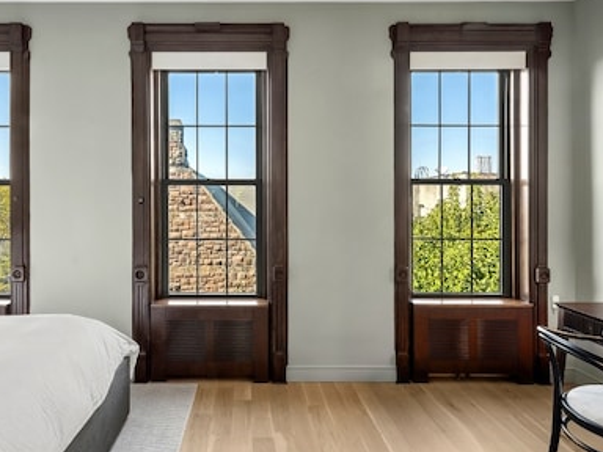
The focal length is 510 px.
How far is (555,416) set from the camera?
248 cm

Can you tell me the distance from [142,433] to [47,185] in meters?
1.97

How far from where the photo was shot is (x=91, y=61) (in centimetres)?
368

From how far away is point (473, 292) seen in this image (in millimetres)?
4218

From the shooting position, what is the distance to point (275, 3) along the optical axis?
3788mm

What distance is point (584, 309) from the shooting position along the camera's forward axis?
297 centimetres

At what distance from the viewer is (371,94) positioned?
3882mm

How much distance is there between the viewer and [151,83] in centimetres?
376

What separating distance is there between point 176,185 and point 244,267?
0.85 metres

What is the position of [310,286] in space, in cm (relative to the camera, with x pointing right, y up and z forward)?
(5, -46, 392)

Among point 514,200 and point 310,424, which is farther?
point 514,200

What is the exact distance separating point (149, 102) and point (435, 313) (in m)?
2.70

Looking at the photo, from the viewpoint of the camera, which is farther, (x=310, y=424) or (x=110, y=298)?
(x=110, y=298)

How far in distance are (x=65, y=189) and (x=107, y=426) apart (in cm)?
188

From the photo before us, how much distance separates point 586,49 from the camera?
12.7 ft

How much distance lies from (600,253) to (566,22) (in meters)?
1.77

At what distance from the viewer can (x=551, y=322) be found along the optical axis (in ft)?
13.5

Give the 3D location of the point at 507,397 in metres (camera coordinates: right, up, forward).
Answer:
(1.42, -1.19, 3.74)

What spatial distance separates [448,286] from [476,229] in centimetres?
51

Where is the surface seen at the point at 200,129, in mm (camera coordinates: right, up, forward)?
(-814, 774, 3943)
